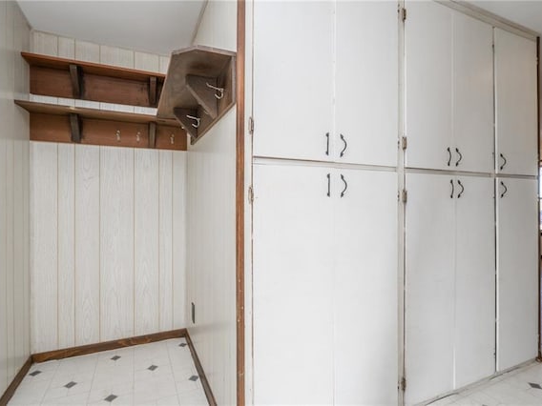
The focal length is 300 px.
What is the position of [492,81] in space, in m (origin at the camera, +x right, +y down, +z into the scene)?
(1.80, -0.99, 2.46)

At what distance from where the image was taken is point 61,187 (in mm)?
2699

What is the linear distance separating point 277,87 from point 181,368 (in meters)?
2.35

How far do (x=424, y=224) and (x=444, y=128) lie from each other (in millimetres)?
730

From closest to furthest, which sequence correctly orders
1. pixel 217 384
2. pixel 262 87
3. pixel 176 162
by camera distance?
1. pixel 262 87
2. pixel 217 384
3. pixel 176 162

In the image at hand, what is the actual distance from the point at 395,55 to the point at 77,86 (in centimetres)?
266

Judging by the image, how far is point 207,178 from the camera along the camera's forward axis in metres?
2.18

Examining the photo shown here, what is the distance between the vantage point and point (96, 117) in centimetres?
274

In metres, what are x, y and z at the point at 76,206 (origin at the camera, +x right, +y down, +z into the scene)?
(-1.81, 0.03, 2.75)

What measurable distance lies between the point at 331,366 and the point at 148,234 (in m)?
2.12

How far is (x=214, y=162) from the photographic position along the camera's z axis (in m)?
1.99

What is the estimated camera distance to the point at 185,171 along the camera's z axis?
3.14 meters

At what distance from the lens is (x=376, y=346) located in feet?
6.16

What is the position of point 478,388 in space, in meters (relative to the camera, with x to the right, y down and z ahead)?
(1.57, 1.41, 2.29)

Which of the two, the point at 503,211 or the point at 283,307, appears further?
the point at 503,211

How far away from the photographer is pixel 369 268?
1.87 metres

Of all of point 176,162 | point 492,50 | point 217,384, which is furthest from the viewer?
point 176,162

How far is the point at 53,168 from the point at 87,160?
0.90 ft

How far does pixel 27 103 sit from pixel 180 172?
1345mm

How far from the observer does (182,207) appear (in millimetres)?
3149

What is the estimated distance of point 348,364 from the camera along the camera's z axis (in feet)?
5.84

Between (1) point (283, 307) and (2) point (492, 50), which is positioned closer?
(1) point (283, 307)

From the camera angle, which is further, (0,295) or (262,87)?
(0,295)
